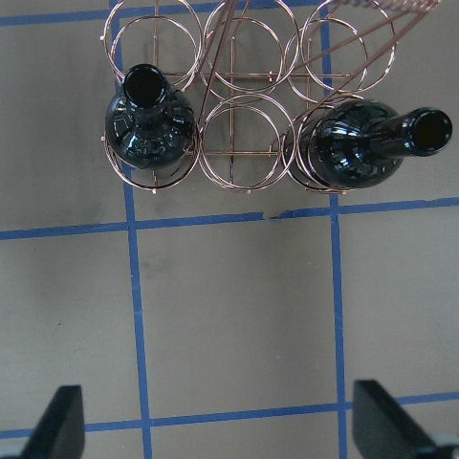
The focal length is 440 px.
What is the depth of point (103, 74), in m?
0.50
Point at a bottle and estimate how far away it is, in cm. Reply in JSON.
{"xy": [151, 123], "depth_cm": 30.0}
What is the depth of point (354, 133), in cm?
33.9
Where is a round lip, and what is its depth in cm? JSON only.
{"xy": [142, 67], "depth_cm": 25.2}
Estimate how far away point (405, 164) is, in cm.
51.9
